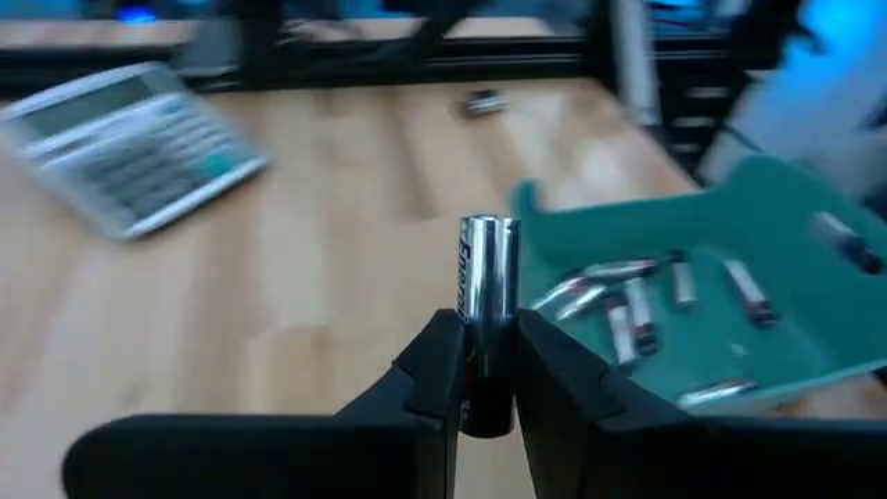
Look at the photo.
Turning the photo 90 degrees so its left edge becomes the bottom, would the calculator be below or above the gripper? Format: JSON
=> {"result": "below"}
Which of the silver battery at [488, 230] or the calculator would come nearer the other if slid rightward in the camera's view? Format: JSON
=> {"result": "the calculator"}
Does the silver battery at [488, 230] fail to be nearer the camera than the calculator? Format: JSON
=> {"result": "no"}
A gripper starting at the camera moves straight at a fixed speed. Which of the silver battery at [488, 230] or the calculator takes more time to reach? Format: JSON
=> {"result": "the calculator"}
